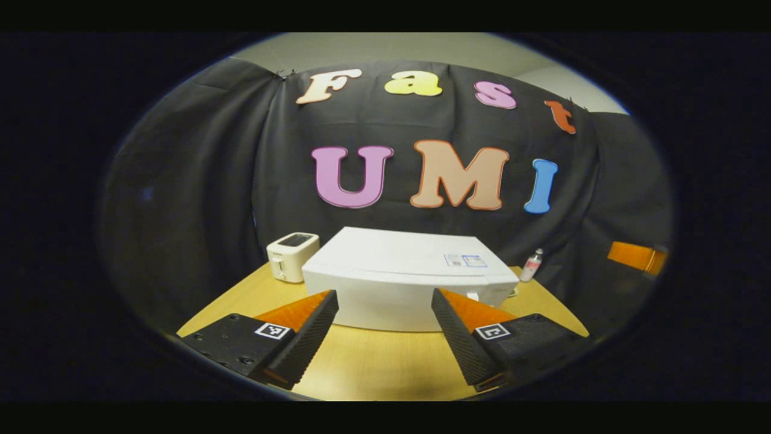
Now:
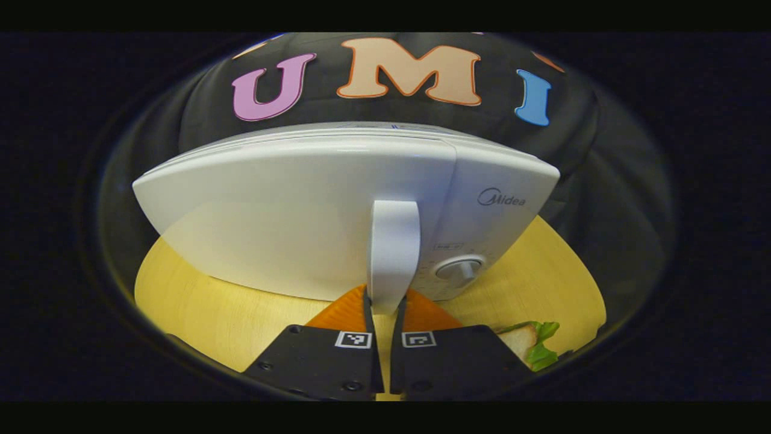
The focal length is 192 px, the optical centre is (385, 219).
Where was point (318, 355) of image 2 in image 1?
on the gripper
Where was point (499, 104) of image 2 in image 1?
[514, 202]
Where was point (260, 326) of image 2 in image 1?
[377, 353]
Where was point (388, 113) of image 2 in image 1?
[440, 217]
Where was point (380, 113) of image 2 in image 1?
[434, 217]
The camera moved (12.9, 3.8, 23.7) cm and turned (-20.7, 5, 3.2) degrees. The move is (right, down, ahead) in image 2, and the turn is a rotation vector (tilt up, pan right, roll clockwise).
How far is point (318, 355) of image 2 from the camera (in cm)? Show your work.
Same point in image 1: it moves with the camera, so can't triangulate
Estimated depth ≈ 6.1 cm
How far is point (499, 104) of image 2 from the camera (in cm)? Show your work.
Same point in image 1: (514, 202)
Lens distortion: too large to triangulate
Estimated depth ≈ 35.6 cm
